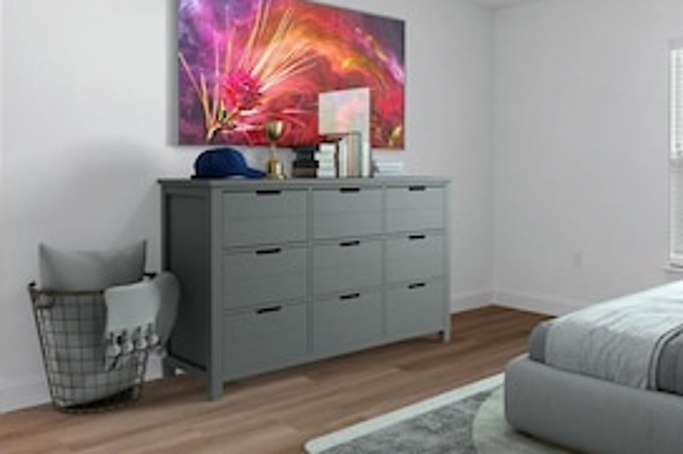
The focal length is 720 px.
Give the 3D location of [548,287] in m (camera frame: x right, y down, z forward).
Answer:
(1.69, 0.48, 5.70)

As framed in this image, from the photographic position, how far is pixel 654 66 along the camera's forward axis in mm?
4852

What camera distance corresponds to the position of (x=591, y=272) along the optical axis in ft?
17.6

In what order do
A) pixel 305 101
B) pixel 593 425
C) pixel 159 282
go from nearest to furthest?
pixel 593 425, pixel 159 282, pixel 305 101

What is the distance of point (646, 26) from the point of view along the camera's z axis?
487cm

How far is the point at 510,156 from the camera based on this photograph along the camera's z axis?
19.4ft

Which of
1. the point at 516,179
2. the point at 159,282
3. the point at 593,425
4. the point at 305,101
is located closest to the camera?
the point at 593,425

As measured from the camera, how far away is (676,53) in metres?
4.75

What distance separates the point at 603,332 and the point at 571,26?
10.8ft

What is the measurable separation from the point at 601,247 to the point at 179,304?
3076 mm

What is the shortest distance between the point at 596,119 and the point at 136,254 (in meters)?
3.37

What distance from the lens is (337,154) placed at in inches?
175

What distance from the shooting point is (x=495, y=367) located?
421 centimetres

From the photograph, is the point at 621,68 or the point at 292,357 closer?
the point at 292,357

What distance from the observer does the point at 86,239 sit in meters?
4.04

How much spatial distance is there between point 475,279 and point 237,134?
2.53 meters

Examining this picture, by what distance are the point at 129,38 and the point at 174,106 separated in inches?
17.2

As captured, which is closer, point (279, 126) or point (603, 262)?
point (279, 126)

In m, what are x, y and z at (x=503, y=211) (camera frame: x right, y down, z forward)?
(1.40, -0.14, 6.03)

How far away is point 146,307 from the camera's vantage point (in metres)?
3.71

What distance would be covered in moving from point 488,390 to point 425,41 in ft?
9.47

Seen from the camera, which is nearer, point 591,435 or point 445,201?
point 591,435

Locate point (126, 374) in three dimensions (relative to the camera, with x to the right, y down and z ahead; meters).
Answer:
(-1.02, 0.71, 3.78)
